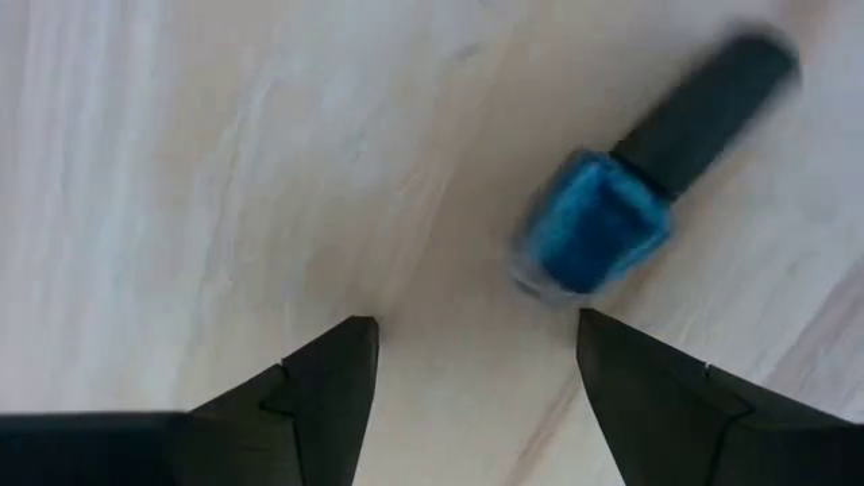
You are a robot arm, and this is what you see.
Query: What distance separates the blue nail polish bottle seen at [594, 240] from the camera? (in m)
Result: 0.091 m
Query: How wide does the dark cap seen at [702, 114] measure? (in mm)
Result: 16 mm
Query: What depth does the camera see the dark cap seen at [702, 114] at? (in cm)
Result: 8.7 cm
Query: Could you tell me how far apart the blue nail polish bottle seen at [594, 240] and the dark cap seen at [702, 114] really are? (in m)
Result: 0.033 m
